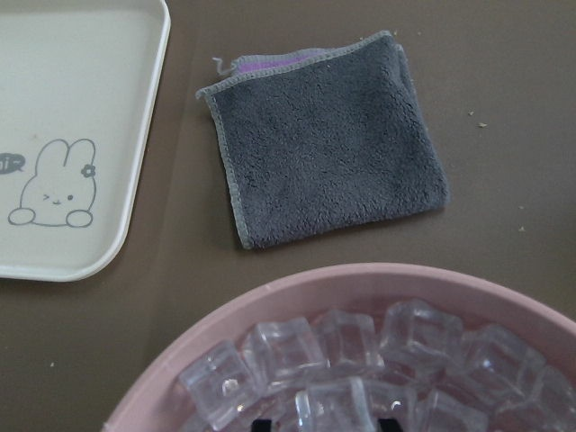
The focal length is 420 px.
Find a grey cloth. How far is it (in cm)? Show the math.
Pixel: (327, 148)
Edges: (226, 173), (421, 116)
Span in the image = sqrt((421 - 226)^2 + (173 - 116)^2) = 203 px
Real span ≈ 12.1 cm
Distance = focal length * real span / span in the image = 420 * 12.1 / 203 = 25.0 cm
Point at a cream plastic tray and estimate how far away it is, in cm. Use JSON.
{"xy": [81, 60], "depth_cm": 31.0}
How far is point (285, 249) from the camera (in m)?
0.24
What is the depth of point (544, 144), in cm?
24.7
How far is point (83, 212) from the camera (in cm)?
26.8
